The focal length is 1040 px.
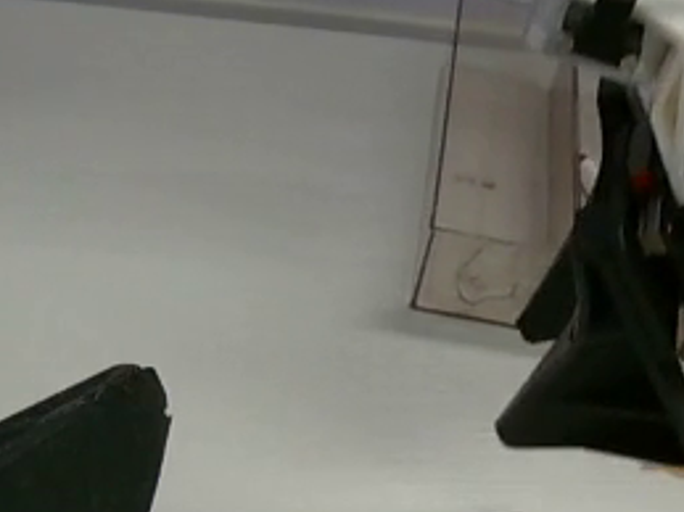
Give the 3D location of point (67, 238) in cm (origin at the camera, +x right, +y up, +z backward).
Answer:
(-14.1, 0.9, -56.7)

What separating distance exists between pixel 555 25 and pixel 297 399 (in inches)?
11.21

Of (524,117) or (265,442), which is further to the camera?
(524,117)

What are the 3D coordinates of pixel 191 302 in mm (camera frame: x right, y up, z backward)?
(-75, -24, -551)

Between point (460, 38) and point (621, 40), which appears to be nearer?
point (621, 40)

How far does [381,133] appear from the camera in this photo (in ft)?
2.156

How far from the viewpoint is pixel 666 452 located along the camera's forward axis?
336 mm

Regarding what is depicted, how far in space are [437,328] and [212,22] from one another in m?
0.276

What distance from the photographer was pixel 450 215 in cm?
62.0

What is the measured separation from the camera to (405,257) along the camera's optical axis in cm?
59.2

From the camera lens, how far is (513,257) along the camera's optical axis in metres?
0.527

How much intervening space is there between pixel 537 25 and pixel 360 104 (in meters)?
0.390

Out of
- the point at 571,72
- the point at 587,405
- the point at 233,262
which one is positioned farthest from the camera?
the point at 571,72

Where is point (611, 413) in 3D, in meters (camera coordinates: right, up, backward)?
(0.091, -0.053, -0.342)

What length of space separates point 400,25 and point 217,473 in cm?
38.2

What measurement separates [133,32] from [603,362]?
1.486 ft

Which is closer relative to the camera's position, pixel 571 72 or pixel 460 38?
pixel 571 72

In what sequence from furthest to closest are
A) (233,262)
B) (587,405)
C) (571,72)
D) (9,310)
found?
(571,72) → (233,262) → (9,310) → (587,405)

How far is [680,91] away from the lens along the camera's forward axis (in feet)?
0.947

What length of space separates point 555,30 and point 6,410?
1.074ft

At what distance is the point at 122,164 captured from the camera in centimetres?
60.8

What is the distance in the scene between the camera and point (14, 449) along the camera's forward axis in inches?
4.50

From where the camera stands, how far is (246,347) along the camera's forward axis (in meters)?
0.537
